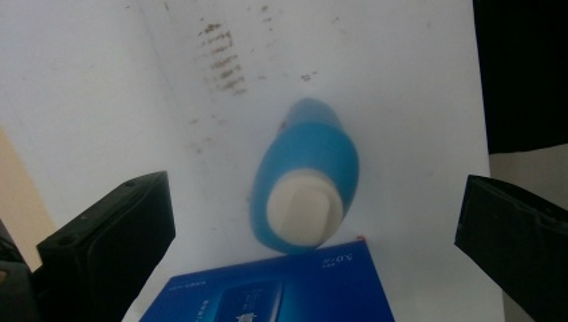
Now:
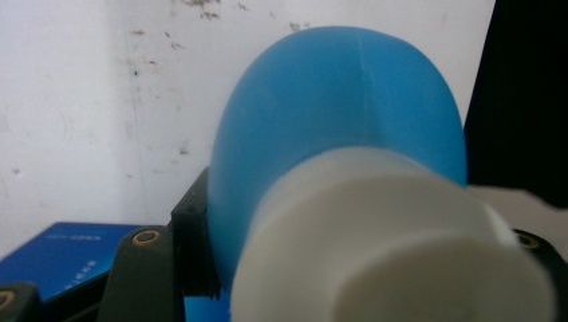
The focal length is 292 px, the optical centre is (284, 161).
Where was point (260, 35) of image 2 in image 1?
[280, 93]
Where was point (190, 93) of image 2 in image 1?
[241, 153]
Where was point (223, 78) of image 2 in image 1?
[262, 134]
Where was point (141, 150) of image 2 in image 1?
[217, 207]
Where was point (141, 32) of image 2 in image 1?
[195, 121]
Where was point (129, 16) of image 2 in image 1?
[184, 112]
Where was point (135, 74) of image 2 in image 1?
[199, 151]
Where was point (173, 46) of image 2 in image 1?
[219, 123]
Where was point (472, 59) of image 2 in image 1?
[468, 49]
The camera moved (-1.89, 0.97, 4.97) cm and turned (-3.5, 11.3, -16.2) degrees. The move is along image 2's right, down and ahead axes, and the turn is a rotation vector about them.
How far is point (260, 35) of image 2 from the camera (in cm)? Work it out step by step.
In image 1: (280, 93)
Lens distortion: small
With the camera's turn undone = (280, 93) rotated by (3.5, -11.3, 16.2) degrees = (244, 66)
Parallax in y = 66 - 35 = 31 px
Pixels from centre = 66 - 161 = -95 px
Depth = (focal length * move down - pixels from centre * move ahead) / parallax = (292 * 0.97 - (-95) * 4.97) / 31 = (283.24 - (-472.15)) / 31 = 755.39 / 31 = 24.4 cm
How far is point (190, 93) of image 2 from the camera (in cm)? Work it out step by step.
In image 1: (241, 153)
Lens distortion: small
With the camera's turn undone = (241, 153) rotated by (3.5, -11.3, 16.2) degrees = (187, 114)
Parallax in y = 114 - 93 = 21 px
Pixels from centre = 114 - 161 = -47 px
Depth = (focal length * move down - pixels from centre * move ahead) / parallax = (292 * 0.97 - (-47) * 4.97) / 21 = (283.24 - (-233.59)) / 21 = 516.83 / 21 = 24.6 cm
